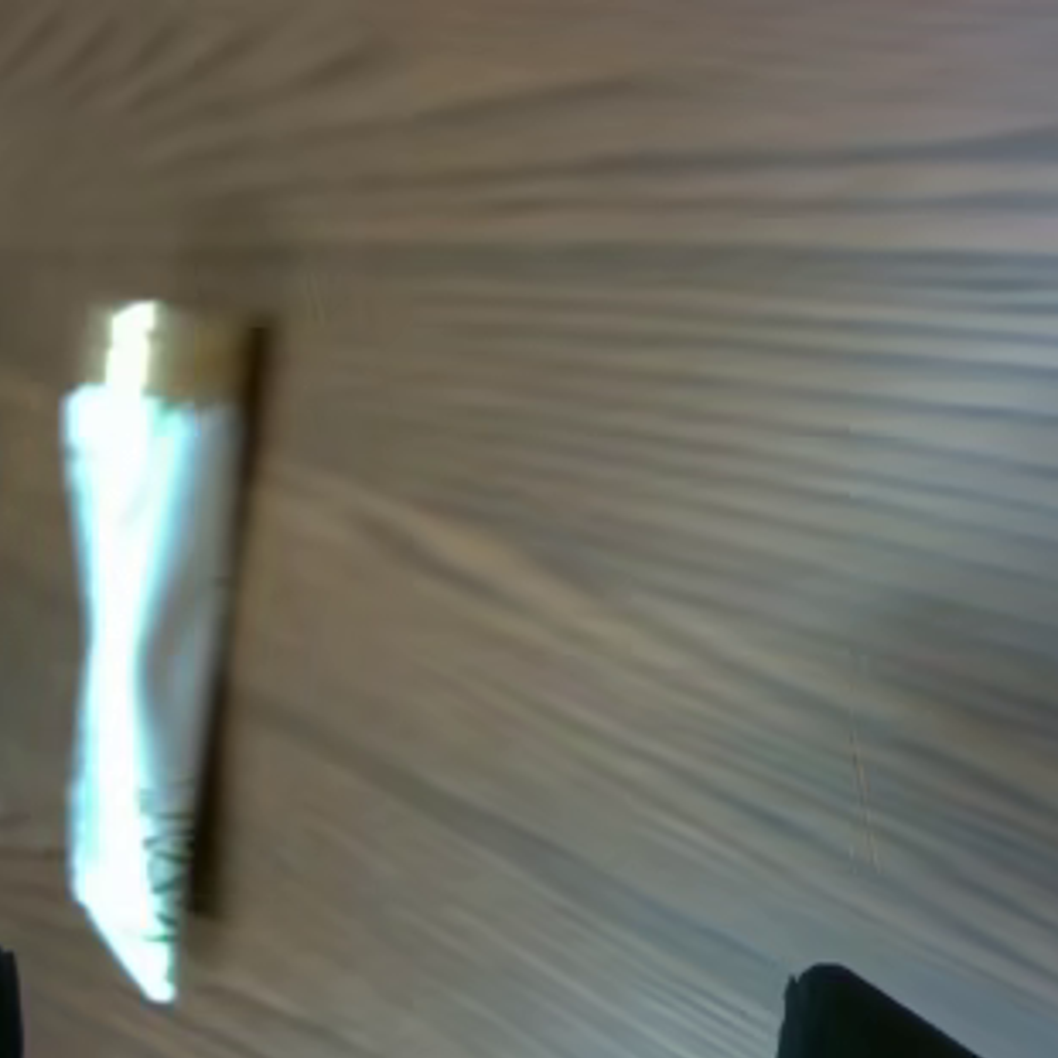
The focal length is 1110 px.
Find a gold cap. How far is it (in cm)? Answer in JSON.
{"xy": [165, 353], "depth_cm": 30.8}
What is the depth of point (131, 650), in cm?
32.1
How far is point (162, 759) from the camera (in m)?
0.332
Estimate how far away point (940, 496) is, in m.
0.235
